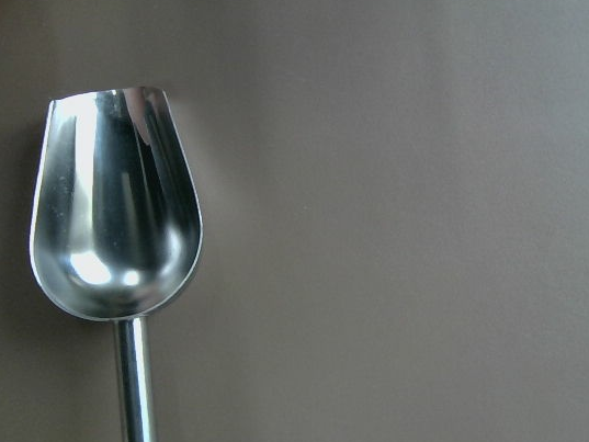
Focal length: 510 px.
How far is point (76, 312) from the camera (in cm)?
28.0
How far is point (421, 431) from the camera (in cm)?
34.1
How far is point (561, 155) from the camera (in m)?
0.343
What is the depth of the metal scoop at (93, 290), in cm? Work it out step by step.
Actual span ≈ 7.6 cm
Edge pixels: (42, 290), (181, 290)
Span in pixels = 181 − 42 = 139 px
Distance = focal length × actual span / span in pixels = 510 × 7.6 / 139 = 27.9 cm
